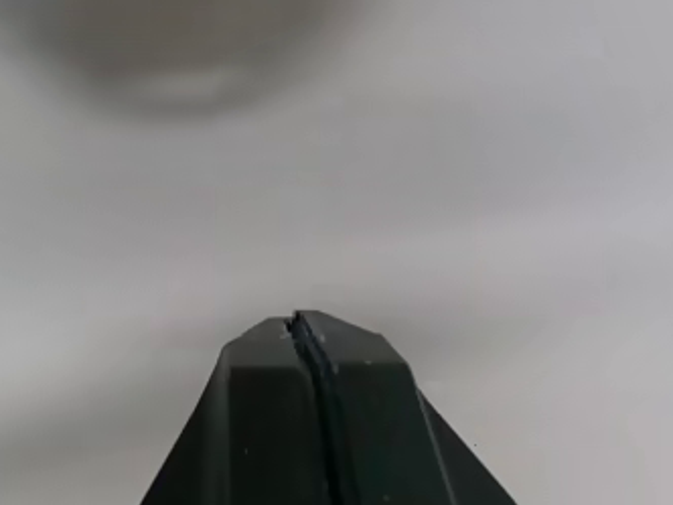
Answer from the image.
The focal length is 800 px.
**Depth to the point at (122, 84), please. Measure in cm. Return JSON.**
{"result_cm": 13.2}

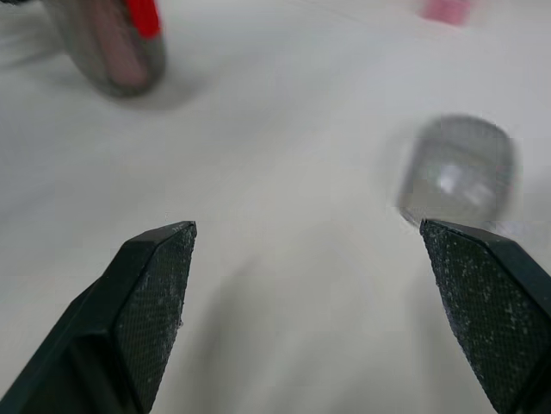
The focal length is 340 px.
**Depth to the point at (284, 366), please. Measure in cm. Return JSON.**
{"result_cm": 10.6}

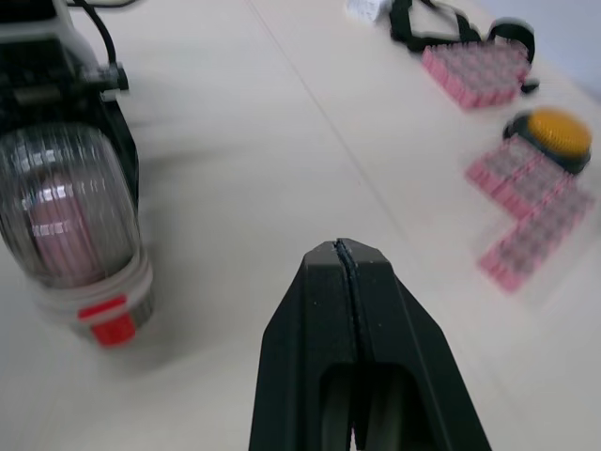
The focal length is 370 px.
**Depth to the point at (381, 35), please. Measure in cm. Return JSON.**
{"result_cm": 50.1}

